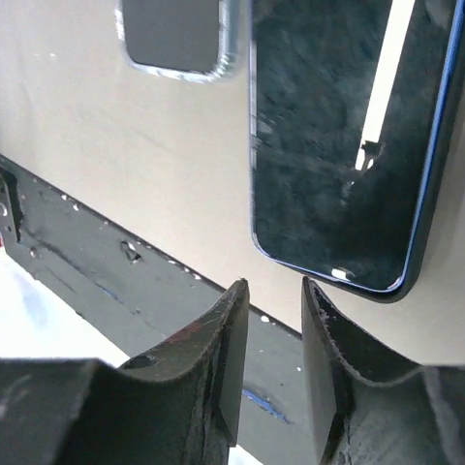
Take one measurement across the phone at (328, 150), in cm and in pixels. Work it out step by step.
Real size ≈ 7.5 cm
Endpoints: (252, 150), (447, 150)
Apparent size = 447 - 252 = 195 px
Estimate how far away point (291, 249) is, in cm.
16.6
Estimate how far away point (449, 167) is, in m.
0.136
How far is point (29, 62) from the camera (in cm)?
27.1
